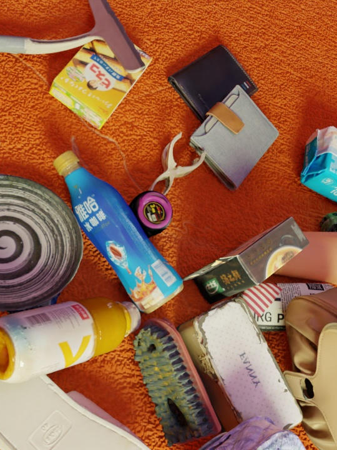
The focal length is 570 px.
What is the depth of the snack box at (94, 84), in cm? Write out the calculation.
Edges: (135, 45), (81, 117)
True span ≈ 12.5 cm
Span in the image = √((135 - 81)² + (117 - 45)²) = 90 px
Distance = focal length × true span / span in the image = 570 × 12.5 / 90 = 79.2 cm
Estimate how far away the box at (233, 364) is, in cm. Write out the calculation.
Edges: (221, 302), (285, 428)
True span ≈ 17.2 cm
Span in the image = √((285 - 221)² + (428 - 302)²) = 141 px
Distance = focal length × true span / span in the image = 570 × 17.2 / 141 = 69.5 cm
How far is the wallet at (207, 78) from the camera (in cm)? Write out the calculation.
Edges: (185, 102), (242, 67)
True span ≈ 10.2 cm
Span in the image = √((242 - 185)² + (102 - 67)²) = 67 px
Distance = focal length × true span / span in the image = 570 × 10.2 / 67 = 86.8 cm
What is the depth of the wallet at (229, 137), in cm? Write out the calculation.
Edges: (261, 111), (207, 165)
True span ≈ 11.1 cm
Span in the image = √((261 - 207)² + (165 - 111)²) = 76 px
Distance = focal length × true span / span in the image = 570 × 11.1 / 76 = 83.2 cm
